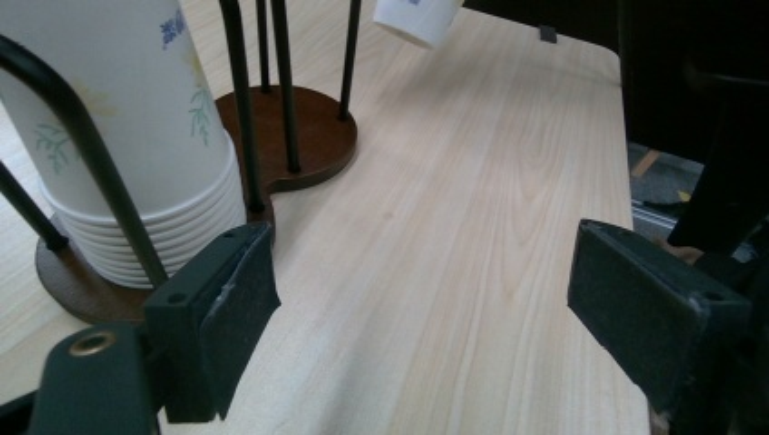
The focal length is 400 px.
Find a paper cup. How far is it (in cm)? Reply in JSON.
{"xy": [412, 20], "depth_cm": 26.7}
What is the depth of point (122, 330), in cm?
6.2
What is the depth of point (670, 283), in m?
0.065
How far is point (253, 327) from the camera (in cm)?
8.6
